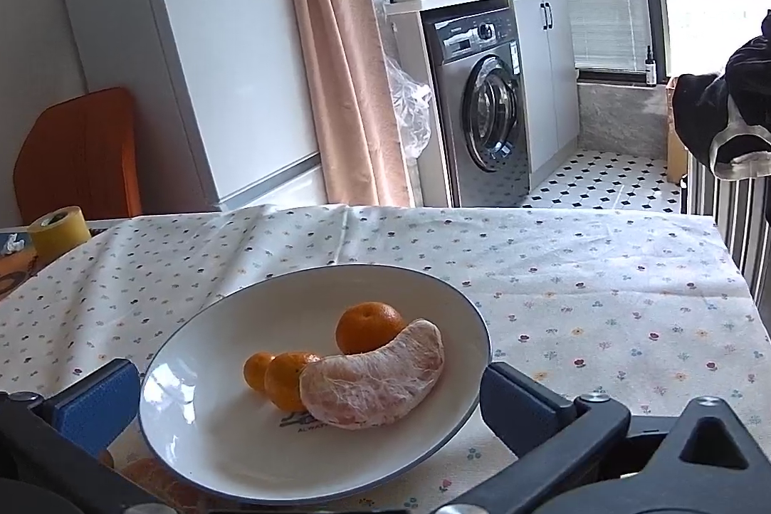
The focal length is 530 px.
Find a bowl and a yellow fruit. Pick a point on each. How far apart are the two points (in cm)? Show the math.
Bowl: pixel (206, 423), depth ≈ 30.8 cm
Yellow fruit: pixel (364, 327), depth ≈ 31.4 cm
Offset in the image plane ≈ 11.4 cm
Depth offset = 31.4 - 30.8 = 0.6 cm
Straight-line distance = sqrt(offset in the image plane^2 + depth offset^2) = sqrt(11.4^2 + 0.6^2) = 11.4 cm
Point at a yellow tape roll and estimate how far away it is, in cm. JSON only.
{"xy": [60, 231], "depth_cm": 63.5}
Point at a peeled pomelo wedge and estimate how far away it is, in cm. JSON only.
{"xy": [372, 388], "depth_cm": 27.8}
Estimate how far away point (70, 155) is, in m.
1.268
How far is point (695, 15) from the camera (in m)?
1.915
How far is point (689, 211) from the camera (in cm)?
97.9
